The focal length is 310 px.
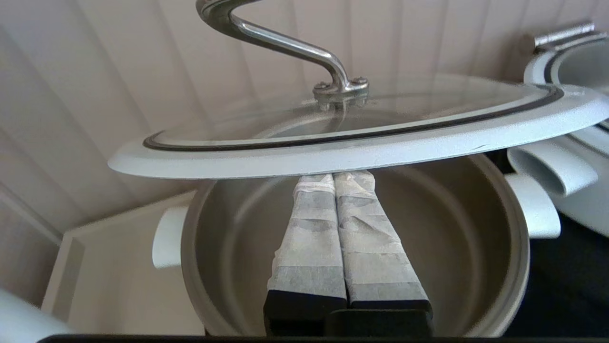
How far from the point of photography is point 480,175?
30.8cm

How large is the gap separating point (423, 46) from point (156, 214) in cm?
49.3

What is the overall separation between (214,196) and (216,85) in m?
0.186

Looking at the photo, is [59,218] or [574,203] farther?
[59,218]

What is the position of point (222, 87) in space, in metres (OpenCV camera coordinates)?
(-0.121, -0.128, 0.457)

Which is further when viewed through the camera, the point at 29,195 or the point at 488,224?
the point at 29,195

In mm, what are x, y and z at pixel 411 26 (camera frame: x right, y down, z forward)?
(163, -225, 472)

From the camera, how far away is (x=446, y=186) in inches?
14.14

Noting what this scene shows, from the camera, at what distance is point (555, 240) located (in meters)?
0.390

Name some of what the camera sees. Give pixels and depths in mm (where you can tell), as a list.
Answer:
- lid (361, 152)
- empty pot (228, 238): 384 mm

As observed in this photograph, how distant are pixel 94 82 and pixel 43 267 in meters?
0.266

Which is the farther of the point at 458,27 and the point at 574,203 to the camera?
the point at 458,27

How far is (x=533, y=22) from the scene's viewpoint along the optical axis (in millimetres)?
510

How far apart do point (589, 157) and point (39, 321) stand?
21.05 inches

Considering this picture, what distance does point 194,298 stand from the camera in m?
0.261

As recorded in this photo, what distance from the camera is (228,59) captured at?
43.7cm

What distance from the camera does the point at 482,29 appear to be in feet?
1.640

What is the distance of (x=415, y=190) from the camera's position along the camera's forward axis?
38.5 centimetres
